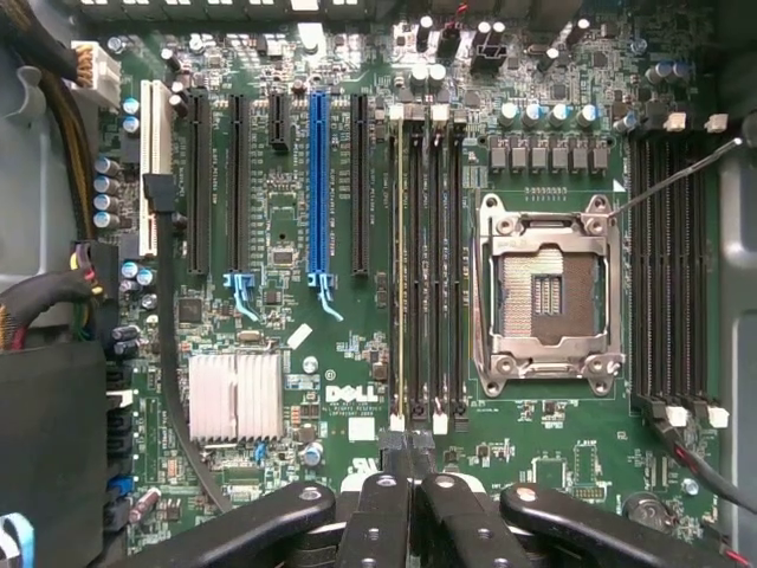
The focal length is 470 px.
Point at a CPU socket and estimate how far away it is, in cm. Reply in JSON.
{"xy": [550, 302], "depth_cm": 23.7}
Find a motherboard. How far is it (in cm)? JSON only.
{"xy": [406, 255], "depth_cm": 23.6}
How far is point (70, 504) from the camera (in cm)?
18.8
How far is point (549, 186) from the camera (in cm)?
23.9
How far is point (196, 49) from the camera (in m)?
0.24
